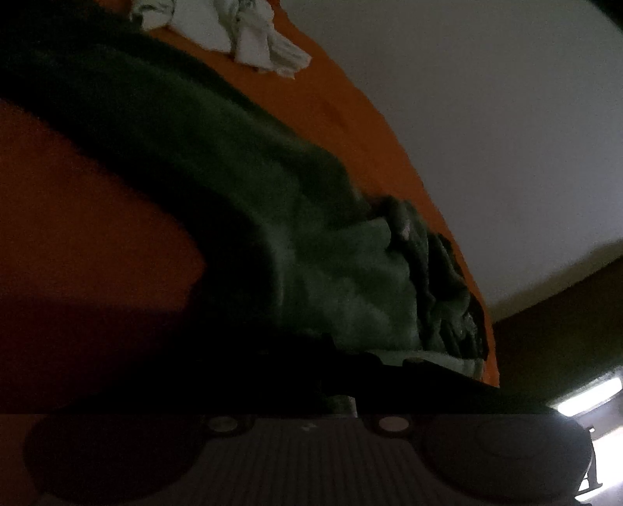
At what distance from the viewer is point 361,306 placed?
263 millimetres

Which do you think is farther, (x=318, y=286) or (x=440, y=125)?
(x=440, y=125)

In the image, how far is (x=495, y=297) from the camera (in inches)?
50.82

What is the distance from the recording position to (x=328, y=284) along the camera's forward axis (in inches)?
9.40

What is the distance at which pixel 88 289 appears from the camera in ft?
0.376

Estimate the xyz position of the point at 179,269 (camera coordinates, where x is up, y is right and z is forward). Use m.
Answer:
(0.000, -0.079, 0.163)

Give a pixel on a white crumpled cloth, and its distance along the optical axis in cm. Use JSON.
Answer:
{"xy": [241, 30], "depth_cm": 31.9}

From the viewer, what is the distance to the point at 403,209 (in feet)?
1.281

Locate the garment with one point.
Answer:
(218, 187)

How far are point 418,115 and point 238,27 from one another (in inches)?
32.52

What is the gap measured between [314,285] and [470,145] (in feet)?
3.463

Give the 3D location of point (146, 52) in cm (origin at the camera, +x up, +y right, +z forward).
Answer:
(20.2, -15.3, 17.9)

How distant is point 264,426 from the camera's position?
0.209 ft

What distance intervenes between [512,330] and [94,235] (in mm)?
1654

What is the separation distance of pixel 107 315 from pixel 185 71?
9.08 inches

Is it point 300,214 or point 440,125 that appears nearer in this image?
point 300,214

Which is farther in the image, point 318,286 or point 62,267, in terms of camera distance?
point 318,286

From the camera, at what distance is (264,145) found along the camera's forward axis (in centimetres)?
24.5

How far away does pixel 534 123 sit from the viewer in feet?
2.574
